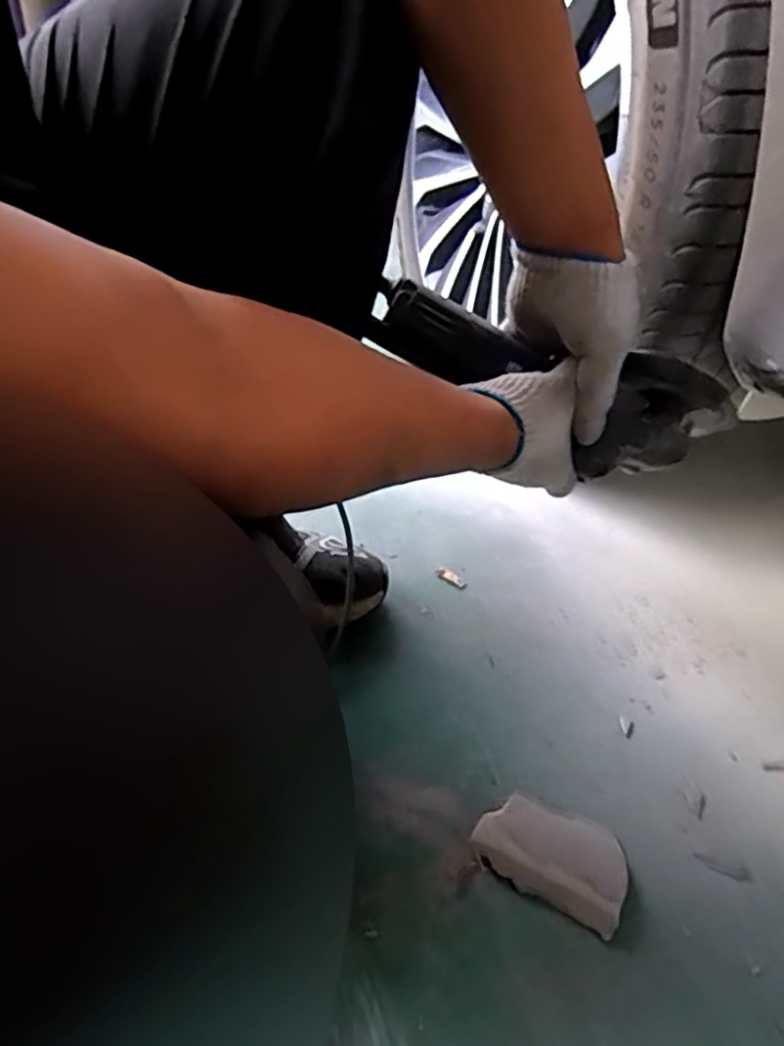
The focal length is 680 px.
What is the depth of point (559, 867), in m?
0.460
